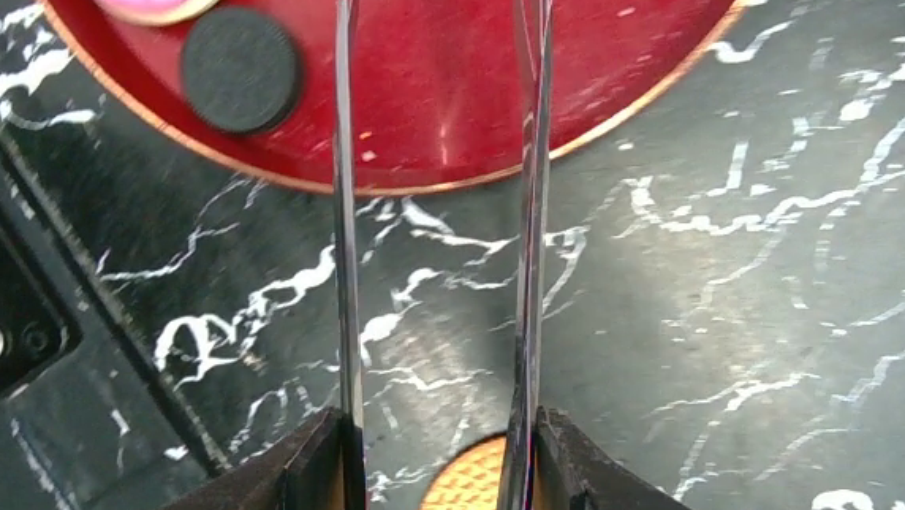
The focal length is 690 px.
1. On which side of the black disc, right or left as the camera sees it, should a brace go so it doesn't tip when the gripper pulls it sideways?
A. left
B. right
B
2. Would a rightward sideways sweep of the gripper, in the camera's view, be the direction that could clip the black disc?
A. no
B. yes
A
